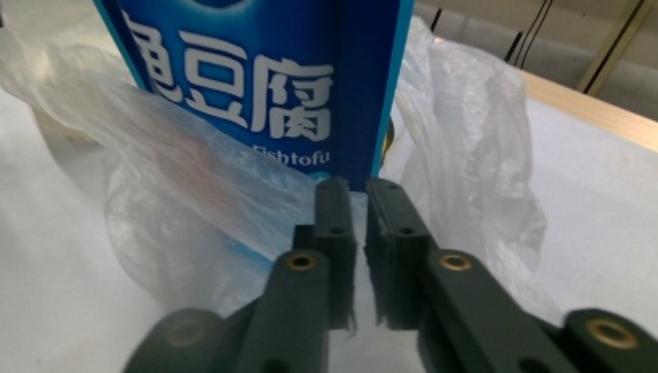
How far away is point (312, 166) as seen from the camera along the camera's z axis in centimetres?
16.5

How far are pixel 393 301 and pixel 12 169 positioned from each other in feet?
1.32

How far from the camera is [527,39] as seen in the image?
1.55 m

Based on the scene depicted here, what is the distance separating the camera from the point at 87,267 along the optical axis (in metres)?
0.25

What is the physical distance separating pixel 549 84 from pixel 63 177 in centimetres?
52.7

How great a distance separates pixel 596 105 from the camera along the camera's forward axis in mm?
384

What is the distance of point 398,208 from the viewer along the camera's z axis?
0.09 metres

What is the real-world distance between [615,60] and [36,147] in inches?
62.56

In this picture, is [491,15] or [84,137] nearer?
[84,137]

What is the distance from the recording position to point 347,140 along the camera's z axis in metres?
0.15

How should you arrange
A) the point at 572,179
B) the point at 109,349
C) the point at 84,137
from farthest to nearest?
the point at 84,137, the point at 572,179, the point at 109,349

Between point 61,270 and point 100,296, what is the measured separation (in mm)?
43

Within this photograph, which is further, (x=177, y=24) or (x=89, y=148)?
(x=89, y=148)

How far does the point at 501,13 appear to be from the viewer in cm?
135.5

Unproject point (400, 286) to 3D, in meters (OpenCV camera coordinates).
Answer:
(0.015, 0.021, 0.075)

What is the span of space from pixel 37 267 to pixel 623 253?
424 millimetres

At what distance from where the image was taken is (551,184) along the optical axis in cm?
29.0

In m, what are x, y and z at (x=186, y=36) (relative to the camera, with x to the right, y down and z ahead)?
(-0.059, -0.062, 0.143)

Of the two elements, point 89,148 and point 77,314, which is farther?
point 89,148

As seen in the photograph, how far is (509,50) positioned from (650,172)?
1631 millimetres

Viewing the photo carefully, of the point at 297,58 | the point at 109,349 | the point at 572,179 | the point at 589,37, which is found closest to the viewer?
the point at 297,58

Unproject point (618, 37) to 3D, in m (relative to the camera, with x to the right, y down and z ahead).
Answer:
(0.962, -0.493, 1.158)

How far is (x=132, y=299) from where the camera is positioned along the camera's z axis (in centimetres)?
23.4
